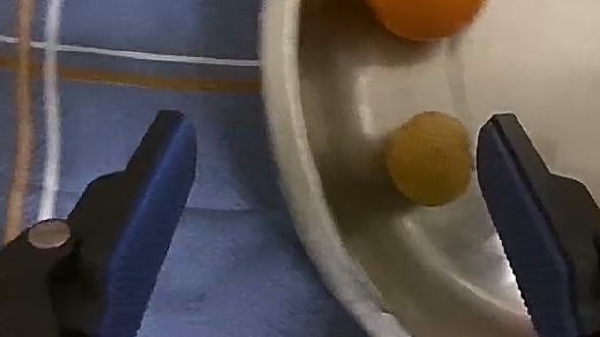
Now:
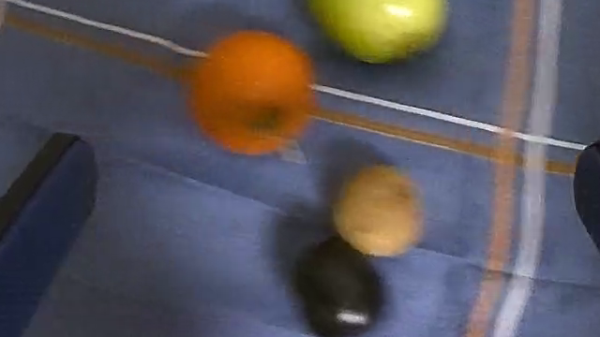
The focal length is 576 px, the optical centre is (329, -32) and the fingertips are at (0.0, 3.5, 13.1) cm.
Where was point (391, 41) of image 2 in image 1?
out of view
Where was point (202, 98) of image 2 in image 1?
out of view
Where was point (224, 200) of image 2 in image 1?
out of view
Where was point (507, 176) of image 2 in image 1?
[26, 85]
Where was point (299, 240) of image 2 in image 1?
out of view
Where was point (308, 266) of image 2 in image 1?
out of view
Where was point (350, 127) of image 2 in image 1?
out of view
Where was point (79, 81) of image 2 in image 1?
out of view
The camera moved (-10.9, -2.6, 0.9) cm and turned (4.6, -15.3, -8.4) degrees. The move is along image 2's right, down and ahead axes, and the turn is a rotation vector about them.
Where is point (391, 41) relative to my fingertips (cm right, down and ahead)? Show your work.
Same point in image 1: out of view, so can't triangulate
Depth ≈ 16.2 cm
Right of the camera = (x - centre x) * depth / focal length = (391 - 329) * 16.2 / 576 = 1.7 cm
Down from the camera = (y - centre y) * depth / focal length = (41 - (-32)) * 16.2 / 576 = 2.1 cm
From the fingertips = (right, down, depth) - fingertips = (1.7, 2.1, 16.2) - (0.0, 3.5, 13.1) = (1.7, -1.4, 3.1) cm
Is that point where the fingertips would close? no
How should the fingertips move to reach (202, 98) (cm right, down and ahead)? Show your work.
Same point in image 1: out of view, so can't triangulate
Depth ≈ 15.2 cm
Right of the camera ≈ -3.5 cm
Down from the camera ≈ 3.6 cm
From the fingertips = (right, down, depth) - fingertips = (-3.5, 3.6, 15.2) - (0.0, 3.5, 13.1) = (-3.5, 0.1, 2.1) cm
Is that point where the fingertips would close? no
